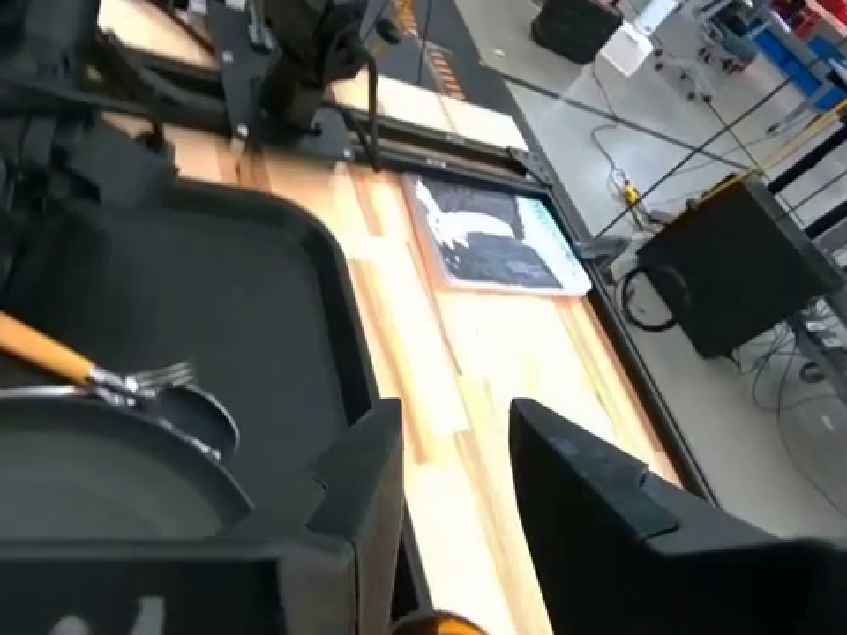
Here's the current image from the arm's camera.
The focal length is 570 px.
- How big is the sideways gap from the hand to the orange handle at pixel <7, 334>, and which way?
A. right 0.244 m B. left 0.244 m
- B
- How big is the sideways gap from the hand to the round black plate at pixel <7, 468>, and which way?
A. left 0.221 m B. right 0.221 m
- A
- in gripper frame, up/down to the round black plate at pixel <7, 468>?
A. up 0.120 m B. down 0.120 m
- B
- Checking: how far is the orange handle at pixel <7, 334> from my camera right now?
A. 0.163 m B. 0.081 m C. 0.040 m D. 0.328 m
- D
- Along the approach direction, how far must the gripper still advance to reach the round black plate at pixel <7, 468>?
A. 0.086 m B. 0.153 m
- B
